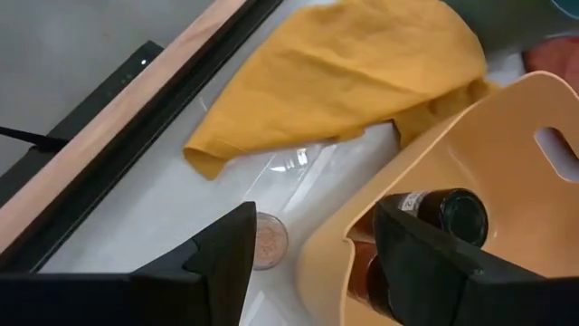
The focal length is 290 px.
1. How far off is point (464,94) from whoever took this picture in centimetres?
Relative to the camera, point (464,94) sits at a depth of 33.4 centimeters.
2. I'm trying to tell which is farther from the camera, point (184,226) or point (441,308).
Of point (184,226) and point (441,308), the more remote from the camera is point (184,226).
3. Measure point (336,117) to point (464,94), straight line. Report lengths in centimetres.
The straight-line distance between point (336,117) and point (464,94) is 17.8 centimeters.
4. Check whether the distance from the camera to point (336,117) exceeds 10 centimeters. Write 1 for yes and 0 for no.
1
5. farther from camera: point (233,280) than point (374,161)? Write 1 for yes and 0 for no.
0
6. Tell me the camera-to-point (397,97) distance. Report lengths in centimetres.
In this image, the depth of point (397,97) is roughly 27.6 centimeters.
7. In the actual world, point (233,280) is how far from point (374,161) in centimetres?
In the real scene, point (233,280) and point (374,161) are separated by 26.0 centimeters, point to point.
